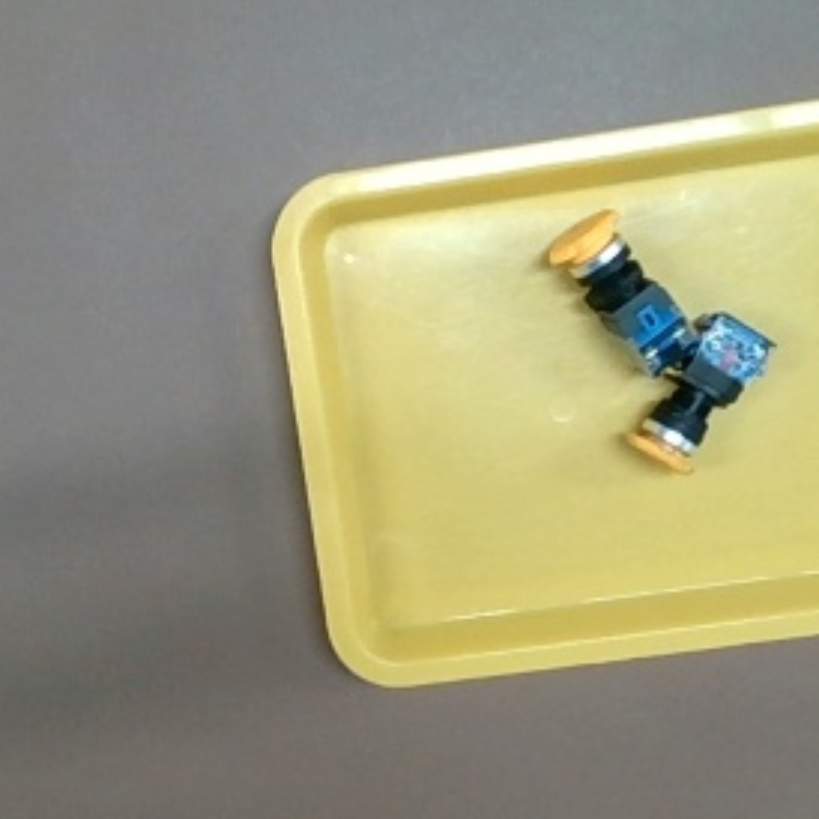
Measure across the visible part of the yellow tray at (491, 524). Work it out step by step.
Real size ~ 26.3 cm
Opposite edges: (608, 134), (683, 648)
Size in the image = sqrt((683 - 608)**2 + (648 - 134)**2) = 519 px
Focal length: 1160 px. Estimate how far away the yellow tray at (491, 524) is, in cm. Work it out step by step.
Distance = focal length * real size / size in the image = 1160 * 26.3 / 519 = 58.8 cm
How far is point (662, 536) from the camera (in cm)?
61.4
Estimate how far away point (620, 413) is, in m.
0.60
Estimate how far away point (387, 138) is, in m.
0.58
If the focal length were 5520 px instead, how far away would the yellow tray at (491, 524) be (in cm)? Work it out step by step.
Distance = focal length * real size / size in the image = 5520 * 26.3 / 519 = 279.7 cm
